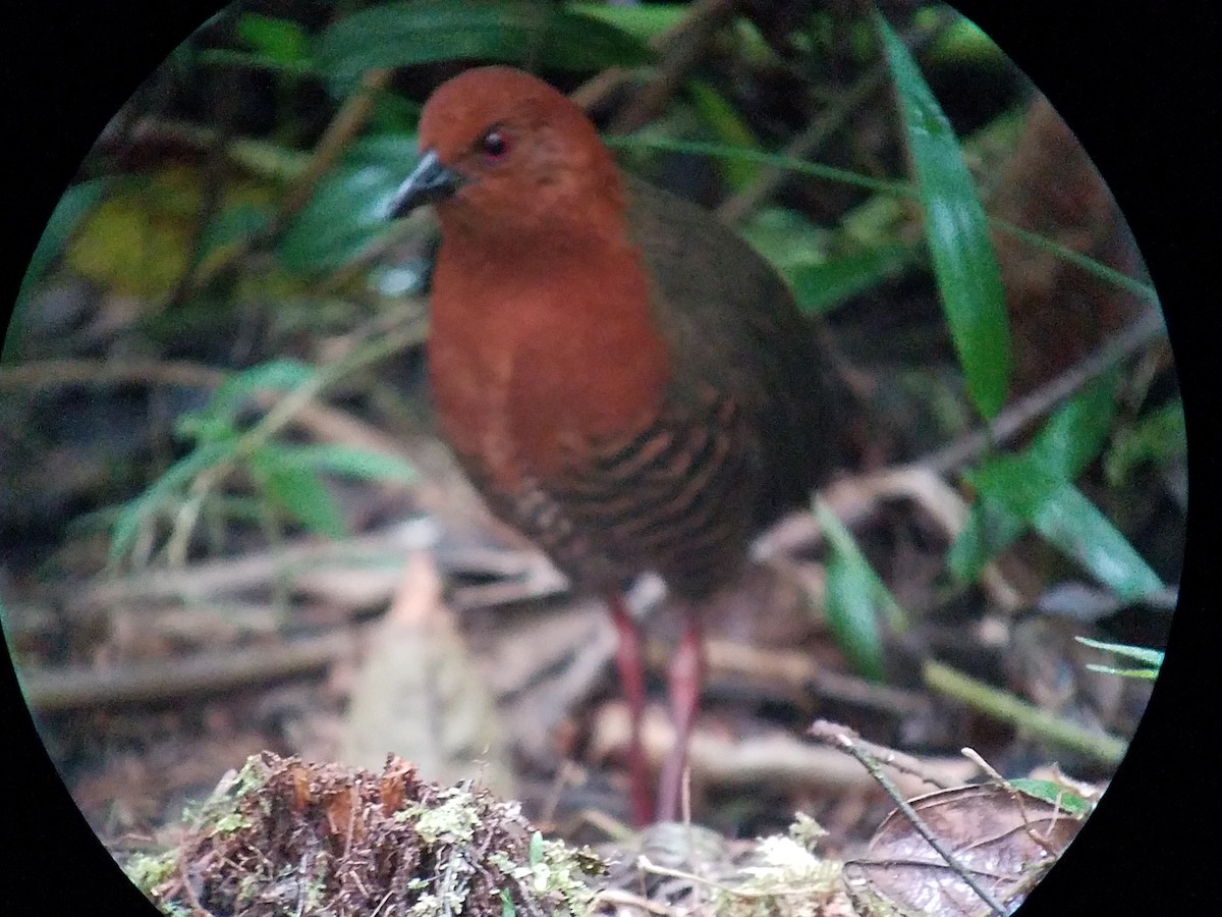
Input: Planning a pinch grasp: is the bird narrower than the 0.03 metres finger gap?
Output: No.
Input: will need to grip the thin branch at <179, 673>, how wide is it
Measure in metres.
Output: 0.009
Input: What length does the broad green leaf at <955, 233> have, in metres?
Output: 0.080
